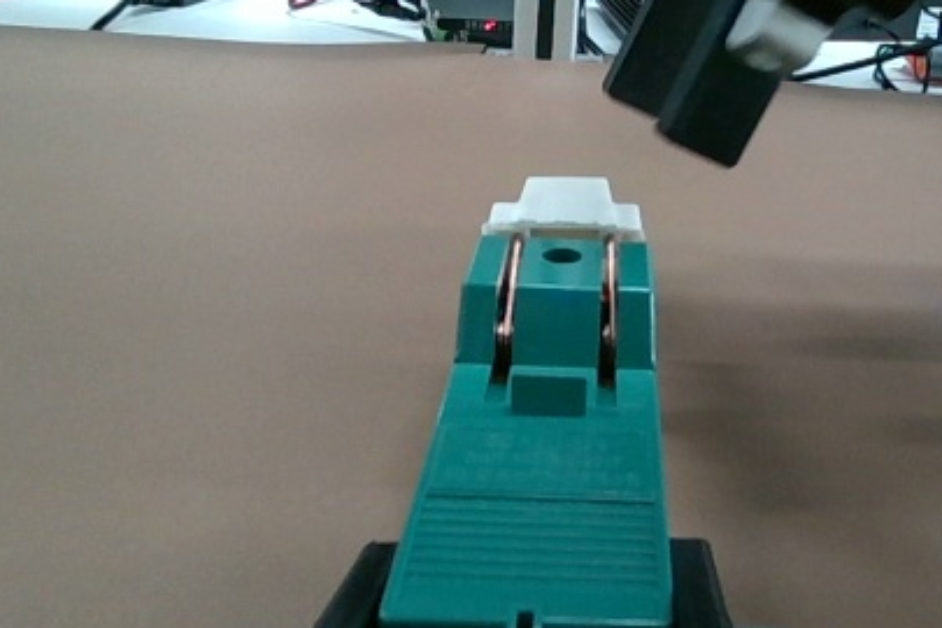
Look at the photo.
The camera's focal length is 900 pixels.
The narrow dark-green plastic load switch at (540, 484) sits 0.028 metres from the gripper's fingertips.
